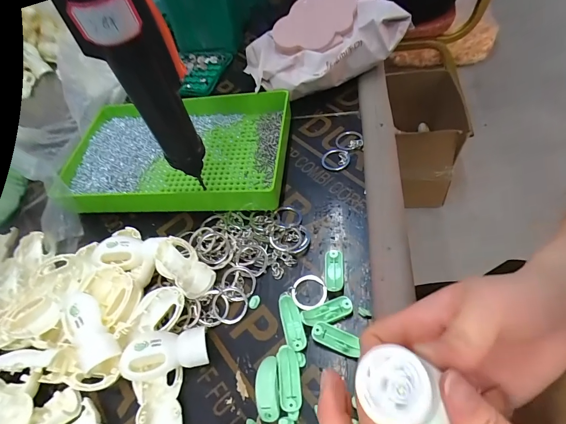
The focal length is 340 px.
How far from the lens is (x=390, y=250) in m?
0.284

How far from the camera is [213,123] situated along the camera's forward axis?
16.28 inches

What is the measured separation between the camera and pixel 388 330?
0.201 meters

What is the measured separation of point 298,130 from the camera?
0.404 meters

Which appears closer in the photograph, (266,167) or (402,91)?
(266,167)

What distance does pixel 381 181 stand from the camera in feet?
1.095

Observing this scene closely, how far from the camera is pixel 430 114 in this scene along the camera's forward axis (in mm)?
1223

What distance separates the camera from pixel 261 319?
0.281 m

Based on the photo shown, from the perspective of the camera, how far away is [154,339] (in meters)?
0.261

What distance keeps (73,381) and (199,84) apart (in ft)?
1.238

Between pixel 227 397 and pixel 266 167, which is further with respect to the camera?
pixel 266 167

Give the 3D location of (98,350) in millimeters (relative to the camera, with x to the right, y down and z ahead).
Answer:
(-140, 106, 260)

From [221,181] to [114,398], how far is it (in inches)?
8.40

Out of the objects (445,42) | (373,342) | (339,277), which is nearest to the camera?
(373,342)

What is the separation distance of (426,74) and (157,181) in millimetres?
940

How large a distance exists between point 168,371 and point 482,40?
70.84 inches

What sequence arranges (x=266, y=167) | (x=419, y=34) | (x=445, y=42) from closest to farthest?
1. (x=266, y=167)
2. (x=419, y=34)
3. (x=445, y=42)

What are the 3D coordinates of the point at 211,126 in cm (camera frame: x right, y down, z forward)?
(-8.7, -10.4, 41.3)

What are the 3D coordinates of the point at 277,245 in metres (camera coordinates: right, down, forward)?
(-0.005, 0.031, 0.313)

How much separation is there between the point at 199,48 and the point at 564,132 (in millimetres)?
1362

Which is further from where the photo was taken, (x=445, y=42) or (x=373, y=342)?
(x=445, y=42)

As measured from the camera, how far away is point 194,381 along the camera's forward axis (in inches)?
10.27

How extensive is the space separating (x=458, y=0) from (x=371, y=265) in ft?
3.861
